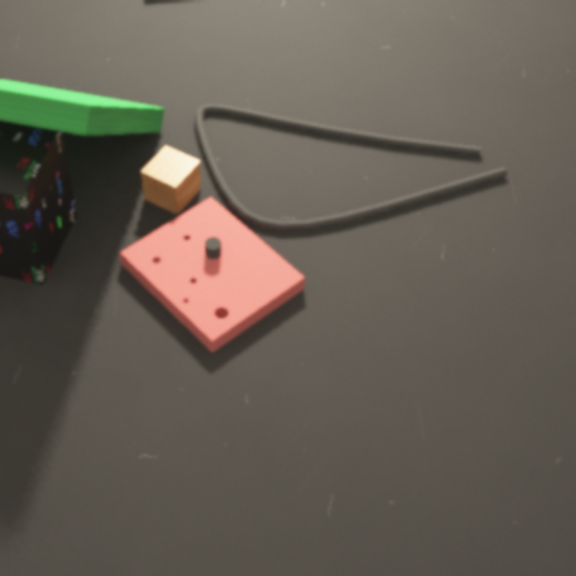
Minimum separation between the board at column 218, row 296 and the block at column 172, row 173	11mm
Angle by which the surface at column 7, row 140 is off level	0 deg
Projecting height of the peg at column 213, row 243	11mm
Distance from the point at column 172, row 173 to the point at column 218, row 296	109mm
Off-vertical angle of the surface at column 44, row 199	0 deg
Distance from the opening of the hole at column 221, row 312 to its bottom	10mm
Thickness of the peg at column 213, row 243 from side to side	12mm
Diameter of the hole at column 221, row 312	10mm
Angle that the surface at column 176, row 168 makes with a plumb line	89 deg
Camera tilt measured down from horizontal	51 deg
